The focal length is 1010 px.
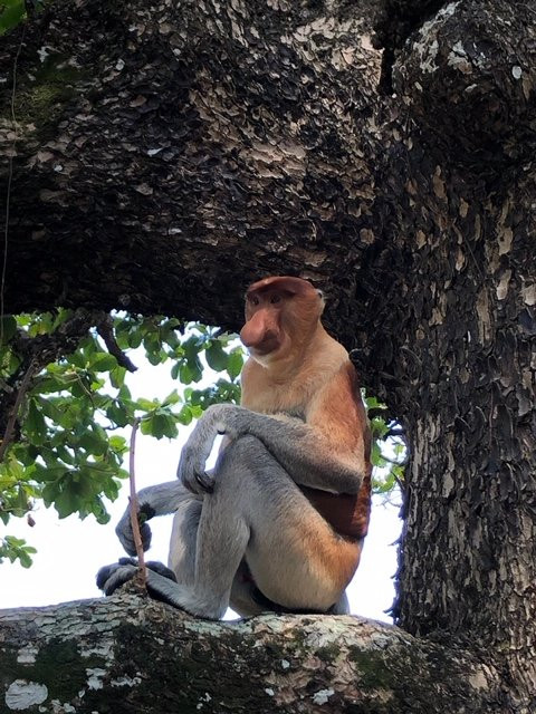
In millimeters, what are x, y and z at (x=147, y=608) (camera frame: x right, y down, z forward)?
(-300, 629, 2533)

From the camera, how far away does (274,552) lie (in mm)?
3316

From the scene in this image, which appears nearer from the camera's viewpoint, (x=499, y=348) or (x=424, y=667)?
(x=424, y=667)

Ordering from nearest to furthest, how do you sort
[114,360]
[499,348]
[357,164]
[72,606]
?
1. [72,606]
2. [499,348]
3. [357,164]
4. [114,360]

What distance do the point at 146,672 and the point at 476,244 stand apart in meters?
1.67

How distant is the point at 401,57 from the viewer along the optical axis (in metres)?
3.08

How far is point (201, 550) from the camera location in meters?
3.14

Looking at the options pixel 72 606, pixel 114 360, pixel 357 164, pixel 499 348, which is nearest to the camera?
pixel 72 606

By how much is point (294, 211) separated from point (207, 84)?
1.76ft

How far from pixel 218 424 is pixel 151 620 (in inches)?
40.6

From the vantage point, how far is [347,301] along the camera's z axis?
368 centimetres

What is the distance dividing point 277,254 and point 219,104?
561 millimetres

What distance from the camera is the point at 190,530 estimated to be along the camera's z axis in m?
3.54

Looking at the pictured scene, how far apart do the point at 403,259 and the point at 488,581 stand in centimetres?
118

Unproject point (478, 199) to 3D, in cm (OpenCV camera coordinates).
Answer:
(67, -50, 324)

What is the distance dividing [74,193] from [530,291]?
1536 mm

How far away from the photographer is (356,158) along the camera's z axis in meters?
3.59

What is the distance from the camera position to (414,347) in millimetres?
3332

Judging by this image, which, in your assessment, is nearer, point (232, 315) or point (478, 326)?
point (478, 326)

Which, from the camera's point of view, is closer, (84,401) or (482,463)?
(482,463)

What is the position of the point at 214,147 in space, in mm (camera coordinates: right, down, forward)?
(-184, -728, 3525)

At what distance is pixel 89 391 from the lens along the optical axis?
5613 millimetres

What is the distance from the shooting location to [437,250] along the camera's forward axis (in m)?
3.32
